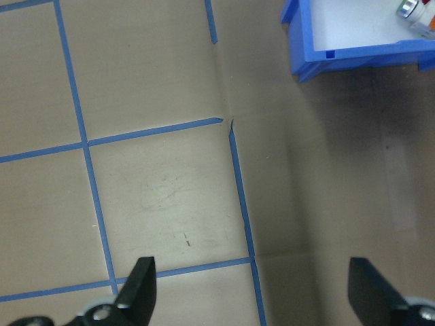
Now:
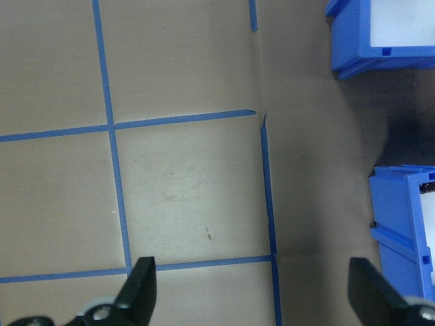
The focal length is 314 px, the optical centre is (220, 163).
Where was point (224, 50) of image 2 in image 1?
[188, 63]
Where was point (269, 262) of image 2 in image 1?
[248, 264]
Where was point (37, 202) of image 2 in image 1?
[19, 222]
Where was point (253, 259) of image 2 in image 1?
[233, 262]
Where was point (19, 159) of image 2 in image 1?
out of view
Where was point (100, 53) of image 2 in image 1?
[69, 75]
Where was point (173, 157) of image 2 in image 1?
[147, 168]
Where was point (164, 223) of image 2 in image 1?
[143, 233]
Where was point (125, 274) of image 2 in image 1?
[109, 286]
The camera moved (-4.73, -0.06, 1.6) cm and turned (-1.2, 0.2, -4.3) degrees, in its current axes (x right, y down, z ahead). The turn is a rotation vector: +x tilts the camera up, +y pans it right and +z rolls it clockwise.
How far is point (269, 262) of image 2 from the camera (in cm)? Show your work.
In image 1: (248, 264)
Lens distortion: small
Corrected for the turn = (248, 264) rotated by (1.2, -0.2, 4.3) degrees = (239, 259)
Parallax in x = 239 - 269 = -30 px
Pixels from centre = 239 - 220 = 19 px
Depth = (focal length · move right - pixels from centre · move ahead) / parallax = (314 · (-4.73) - 19 · 1.6) / (-30) = (-1485.22 - 30.4) / (-30) = -1515.62 / (-30) = 50.5 cm
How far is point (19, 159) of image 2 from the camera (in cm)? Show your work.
In image 1: out of view, so can't triangulate
Estimated depth ≈ 51.4 cm
